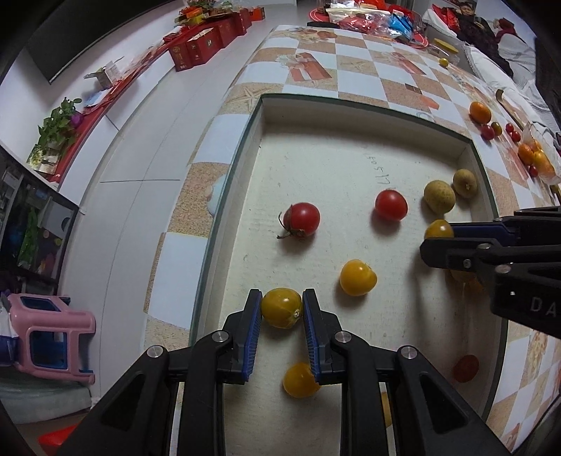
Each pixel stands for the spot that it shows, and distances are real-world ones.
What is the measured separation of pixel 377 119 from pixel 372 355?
180 mm

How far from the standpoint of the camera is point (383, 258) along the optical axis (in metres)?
0.14

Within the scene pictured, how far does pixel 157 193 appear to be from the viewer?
869 millimetres

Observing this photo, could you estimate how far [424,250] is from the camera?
0.378ft

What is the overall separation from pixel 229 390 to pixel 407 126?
253 millimetres

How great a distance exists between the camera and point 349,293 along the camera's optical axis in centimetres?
11.9

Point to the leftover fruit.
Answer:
[480,112]

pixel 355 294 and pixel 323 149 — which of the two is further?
pixel 323 149

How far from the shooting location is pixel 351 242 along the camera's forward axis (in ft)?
0.46

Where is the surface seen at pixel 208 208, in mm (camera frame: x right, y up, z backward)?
(-56, 23, -156)

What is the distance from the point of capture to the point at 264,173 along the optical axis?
164 mm

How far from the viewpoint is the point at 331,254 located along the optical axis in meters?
0.14

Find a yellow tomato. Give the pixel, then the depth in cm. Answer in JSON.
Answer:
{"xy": [282, 307], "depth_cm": 10.8}

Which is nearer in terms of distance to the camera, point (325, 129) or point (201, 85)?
point (325, 129)

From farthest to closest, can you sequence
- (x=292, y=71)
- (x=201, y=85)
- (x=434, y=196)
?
1. (x=201, y=85)
2. (x=292, y=71)
3. (x=434, y=196)

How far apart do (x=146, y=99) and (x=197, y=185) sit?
1.69 m

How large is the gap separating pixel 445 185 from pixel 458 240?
2.52 inches

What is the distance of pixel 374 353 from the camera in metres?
0.07

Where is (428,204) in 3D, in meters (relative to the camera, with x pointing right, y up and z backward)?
(0.115, 0.027, -0.140)
